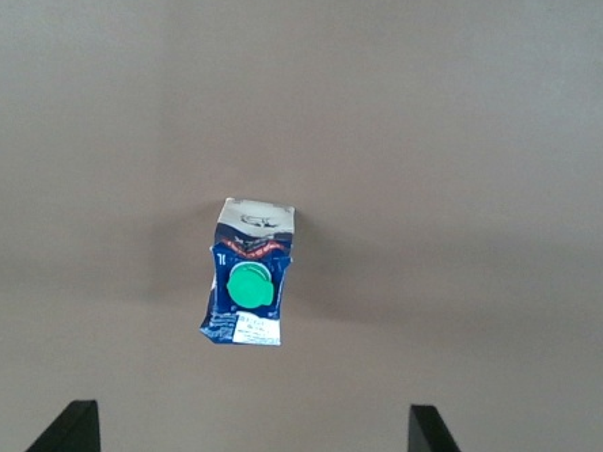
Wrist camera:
Operator: How far away does the point at (0,216) sit from the point where this was shot (cm)?
Robot: 56.1 centimetres
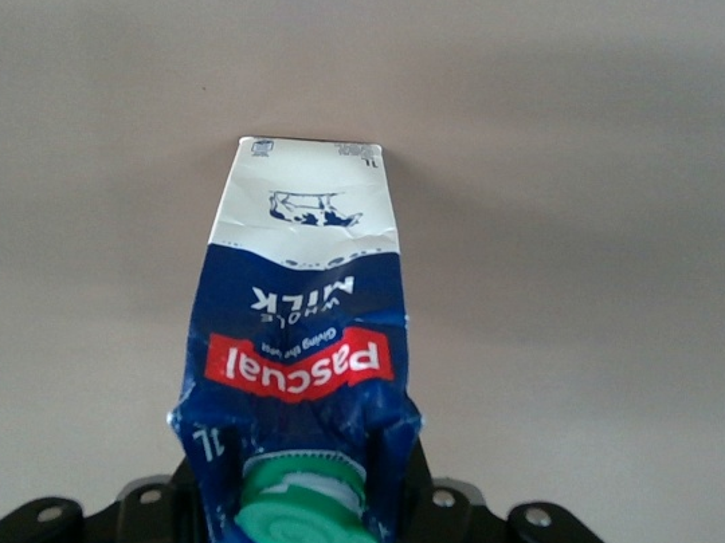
Operator: How far away does the point at (271,252) sit from the point where this was shot (cm)?
Robot: 17.4 centimetres
